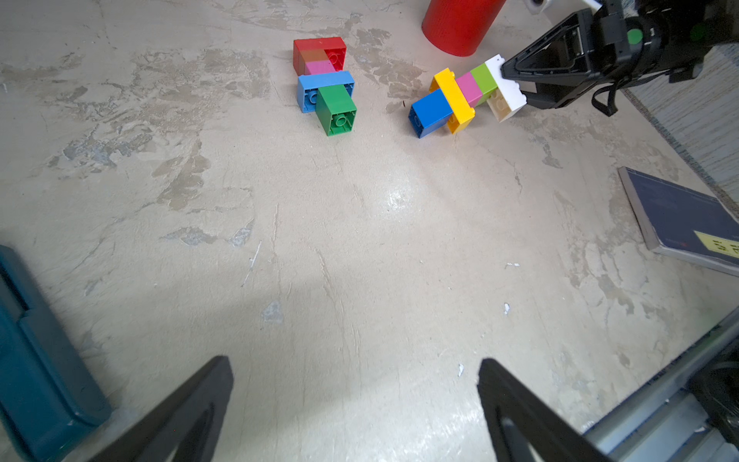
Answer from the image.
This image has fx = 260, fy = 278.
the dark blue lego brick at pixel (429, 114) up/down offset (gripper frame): Up: 58 mm
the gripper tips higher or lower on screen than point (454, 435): Higher
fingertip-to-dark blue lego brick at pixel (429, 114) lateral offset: Right: 84 mm
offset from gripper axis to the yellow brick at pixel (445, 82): Right: 104 mm / up: 90 mm
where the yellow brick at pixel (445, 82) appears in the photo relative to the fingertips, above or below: Above
